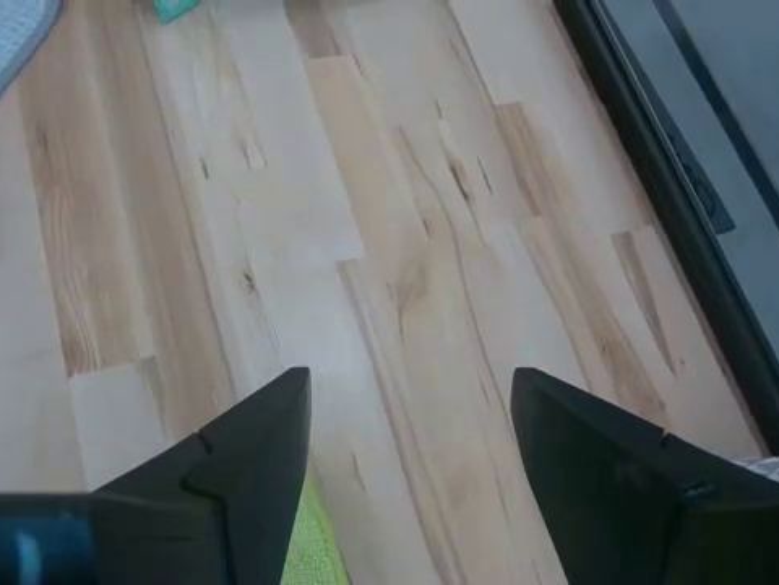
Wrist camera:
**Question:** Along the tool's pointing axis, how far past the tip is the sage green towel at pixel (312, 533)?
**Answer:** 11.0 cm

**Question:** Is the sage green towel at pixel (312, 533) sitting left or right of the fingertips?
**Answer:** left

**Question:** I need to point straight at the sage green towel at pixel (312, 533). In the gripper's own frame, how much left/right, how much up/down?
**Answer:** left 3.6 cm, down 15.0 cm

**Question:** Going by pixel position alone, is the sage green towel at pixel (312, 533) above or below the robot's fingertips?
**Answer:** below

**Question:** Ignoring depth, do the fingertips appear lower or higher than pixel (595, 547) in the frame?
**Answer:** higher

